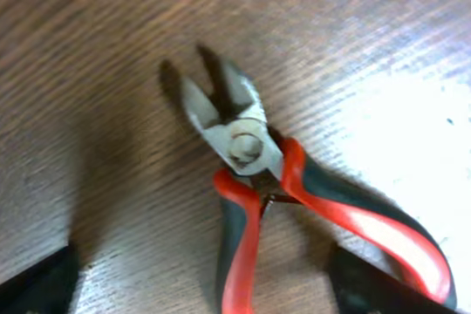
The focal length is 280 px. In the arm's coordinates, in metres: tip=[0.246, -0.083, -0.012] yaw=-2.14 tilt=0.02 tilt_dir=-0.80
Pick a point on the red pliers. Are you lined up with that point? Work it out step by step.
Red pliers: pixel (235, 133)
Where the gripper would land: (200, 256)
Gap right in the image: about 0.009 m
Gap up in the image: about 0.047 m
Image right, in the arm's axes = (cos(yaw), sin(yaw)) = (cos(-2.14), sin(-2.14)) = (-0.539, -0.842)
Image up, in the arm's axes = (-sin(yaw), cos(yaw)) = (0.842, -0.539)
Move = gap right * image right + gap up * image up = 0.009 * (-0.539, -0.842) + 0.047 * (0.842, -0.539) = (0.035, -0.033) m
Target = tip + move = (0.246, -0.083) + (0.035, -0.033) = (0.281, -0.116) m
Distance to move = sqrt(0.035^2 + (-0.033)^2) = 0.048 m
Lined up (within 0.02 m)? 0.048 >= 0.02, so no
